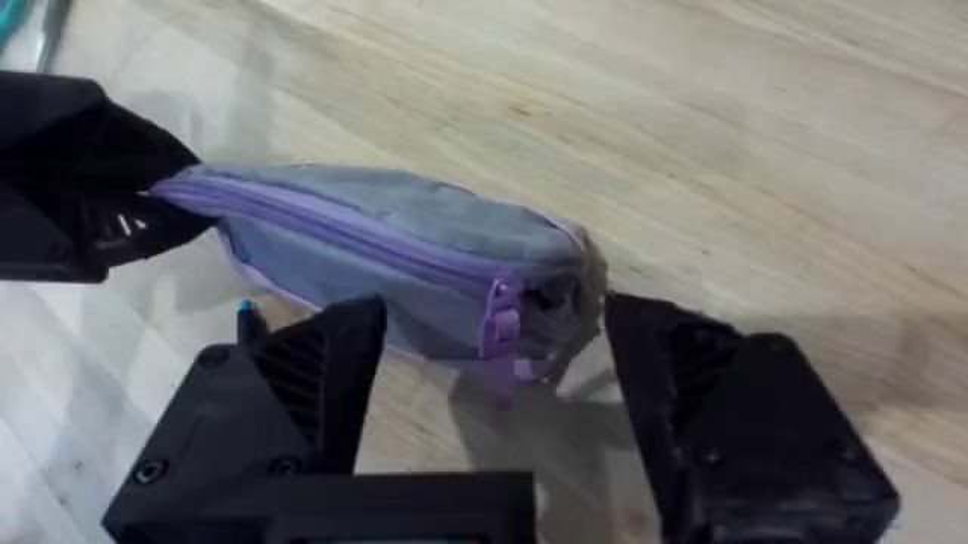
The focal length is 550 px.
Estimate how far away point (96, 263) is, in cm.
24.7
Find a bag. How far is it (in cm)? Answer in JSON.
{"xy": [341, 233], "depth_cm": 20.4}
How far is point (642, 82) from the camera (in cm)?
27.4
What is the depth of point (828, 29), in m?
0.25
